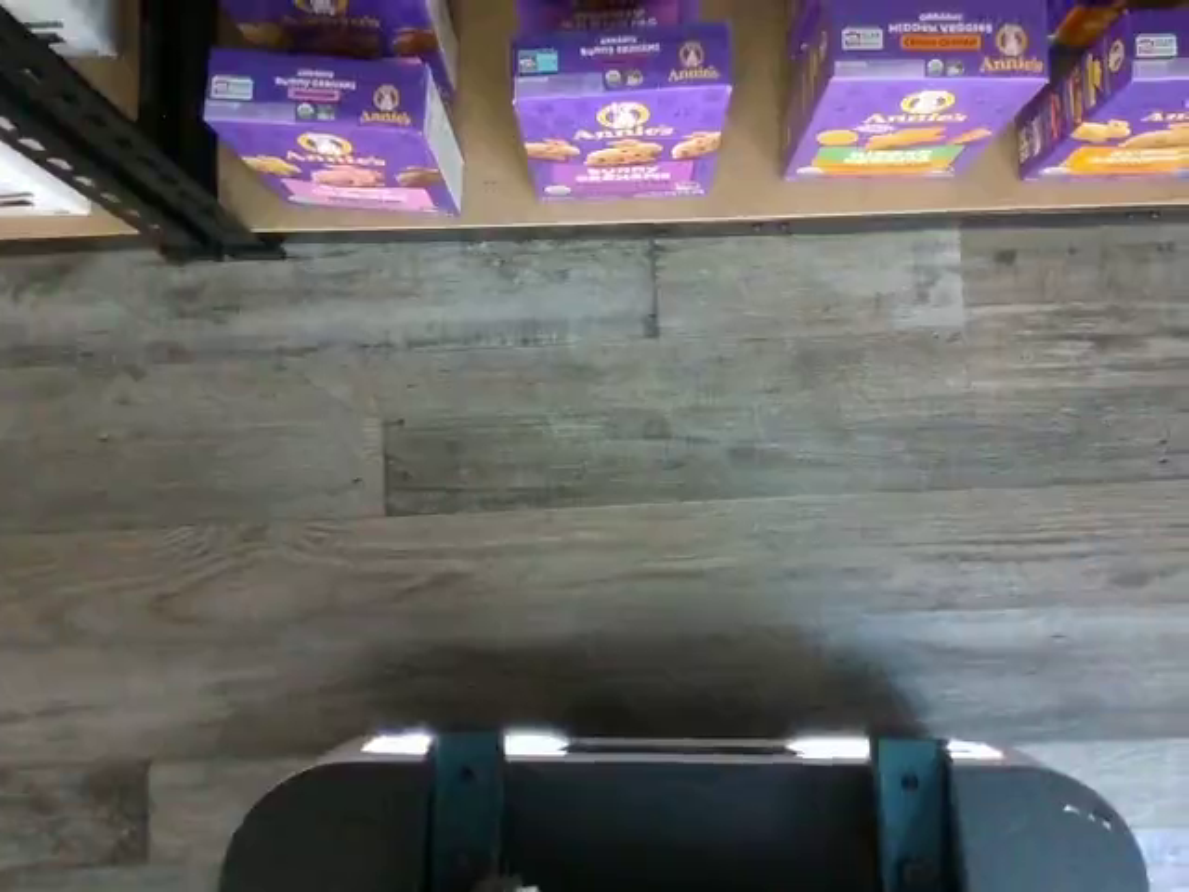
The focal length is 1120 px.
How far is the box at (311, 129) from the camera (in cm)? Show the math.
Real span ≈ 17.2 cm
Edge pixels: (208, 123), (454, 139)
Span in pixels = √((454 − 208)² + (139 − 123)²) = 247 px
Depth = focal length × real span / span in pixels = 1120 × 17.2 / 247 = 78.0 cm
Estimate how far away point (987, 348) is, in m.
0.963
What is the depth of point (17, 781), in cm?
93.8
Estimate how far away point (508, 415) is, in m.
0.961
